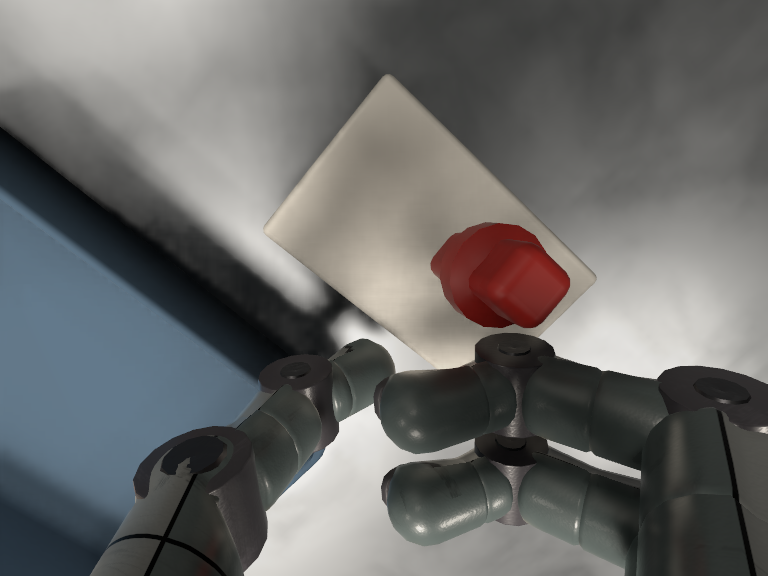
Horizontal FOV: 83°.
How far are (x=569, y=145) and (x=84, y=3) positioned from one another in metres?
0.137

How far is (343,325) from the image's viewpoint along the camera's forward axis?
0.143 meters

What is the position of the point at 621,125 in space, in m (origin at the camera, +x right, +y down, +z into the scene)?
(0.071, -0.048, 0.128)

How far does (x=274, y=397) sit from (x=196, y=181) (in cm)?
7.0

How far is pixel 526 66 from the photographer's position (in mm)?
122

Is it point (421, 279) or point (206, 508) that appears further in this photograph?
point (421, 279)

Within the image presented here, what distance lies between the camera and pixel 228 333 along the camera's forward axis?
12.2 cm

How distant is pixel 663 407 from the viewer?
0.070 m

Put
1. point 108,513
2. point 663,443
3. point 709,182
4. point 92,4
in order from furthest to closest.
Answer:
point 108,513, point 709,182, point 92,4, point 663,443

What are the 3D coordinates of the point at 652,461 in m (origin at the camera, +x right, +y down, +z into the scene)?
(0.039, 0.025, 0.062)

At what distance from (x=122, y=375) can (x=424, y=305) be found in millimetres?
101

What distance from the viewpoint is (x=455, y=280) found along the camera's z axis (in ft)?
0.258

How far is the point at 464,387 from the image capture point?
80 mm

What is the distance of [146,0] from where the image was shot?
0.365ft

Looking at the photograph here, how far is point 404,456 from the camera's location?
6.32 inches

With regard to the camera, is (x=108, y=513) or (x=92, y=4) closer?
(x=92, y=4)

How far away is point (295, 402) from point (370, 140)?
0.216ft

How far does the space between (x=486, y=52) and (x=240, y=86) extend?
69 millimetres

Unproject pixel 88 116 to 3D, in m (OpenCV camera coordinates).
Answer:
(-0.082, -0.047, 0.119)

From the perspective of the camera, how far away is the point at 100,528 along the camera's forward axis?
0.159 metres

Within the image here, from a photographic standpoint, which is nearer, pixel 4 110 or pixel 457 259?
pixel 457 259

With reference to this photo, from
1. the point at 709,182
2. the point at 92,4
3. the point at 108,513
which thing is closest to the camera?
the point at 92,4

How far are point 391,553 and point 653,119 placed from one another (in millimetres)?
182
